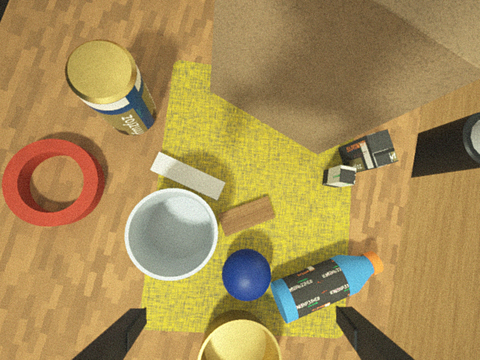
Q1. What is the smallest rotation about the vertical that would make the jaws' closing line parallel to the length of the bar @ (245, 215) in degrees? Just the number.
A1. 19

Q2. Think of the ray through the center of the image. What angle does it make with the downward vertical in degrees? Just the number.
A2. 10

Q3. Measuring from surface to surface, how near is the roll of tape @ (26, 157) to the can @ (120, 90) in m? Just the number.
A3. 0.045

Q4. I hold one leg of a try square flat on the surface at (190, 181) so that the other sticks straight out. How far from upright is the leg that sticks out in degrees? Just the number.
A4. 0

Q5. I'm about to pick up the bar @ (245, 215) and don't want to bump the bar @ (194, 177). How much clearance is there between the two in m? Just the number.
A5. 0.018

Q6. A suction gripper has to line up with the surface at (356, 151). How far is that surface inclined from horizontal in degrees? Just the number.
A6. 90

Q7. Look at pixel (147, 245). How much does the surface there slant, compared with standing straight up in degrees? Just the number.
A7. 2

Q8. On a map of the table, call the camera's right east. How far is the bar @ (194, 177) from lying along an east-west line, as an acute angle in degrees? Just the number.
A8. 24

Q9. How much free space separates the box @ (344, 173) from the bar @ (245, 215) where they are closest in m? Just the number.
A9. 0.086

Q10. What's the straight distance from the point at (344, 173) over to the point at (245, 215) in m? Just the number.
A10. 0.144

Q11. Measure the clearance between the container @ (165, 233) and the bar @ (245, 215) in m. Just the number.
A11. 0.009

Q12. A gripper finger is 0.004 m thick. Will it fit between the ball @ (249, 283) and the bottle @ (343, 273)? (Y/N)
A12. Y

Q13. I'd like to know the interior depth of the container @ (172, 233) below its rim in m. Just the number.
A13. 0.090

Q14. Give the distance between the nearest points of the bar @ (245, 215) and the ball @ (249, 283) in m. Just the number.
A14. 0.025

